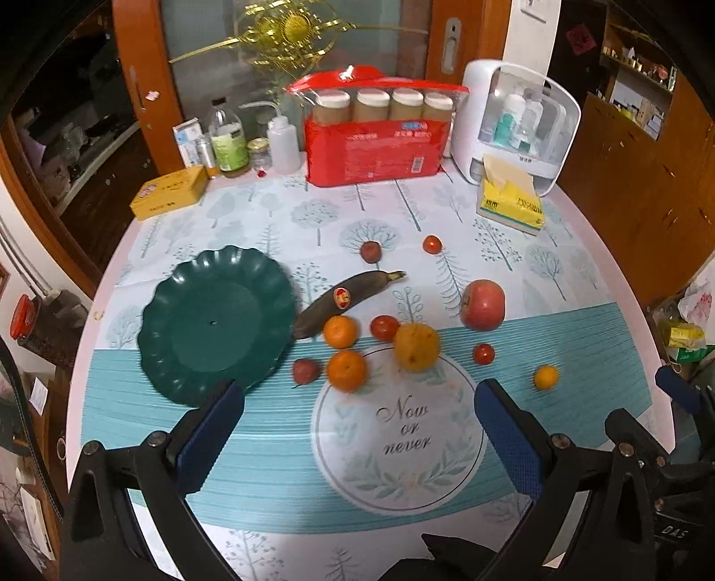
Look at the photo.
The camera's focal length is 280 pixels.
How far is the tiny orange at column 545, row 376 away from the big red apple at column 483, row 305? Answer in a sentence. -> As the crow flies, the tiny orange at column 545, row 376 to the big red apple at column 483, row 305 is 13.2 cm.
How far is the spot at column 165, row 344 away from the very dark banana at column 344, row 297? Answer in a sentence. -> As the crow flies, the spot at column 165, row 344 to the very dark banana at column 344, row 297 is 26.2 cm.
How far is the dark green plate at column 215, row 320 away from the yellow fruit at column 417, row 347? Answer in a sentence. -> As the crow flies, the dark green plate at column 215, row 320 to the yellow fruit at column 417, row 347 is 26.4 cm.
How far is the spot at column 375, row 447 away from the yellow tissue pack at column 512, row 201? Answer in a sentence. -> As the crow flies, the spot at column 375, row 447 to the yellow tissue pack at column 512, row 201 is 46.4 cm.
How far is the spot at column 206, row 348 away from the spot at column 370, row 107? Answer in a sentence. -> As the crow flies, the spot at column 206, row 348 to the spot at column 370, row 107 is 44.6 cm.
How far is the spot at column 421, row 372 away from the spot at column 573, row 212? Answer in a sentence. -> As the crow flies, the spot at column 421, row 372 to the spot at column 573, row 212 is 62.3 cm.
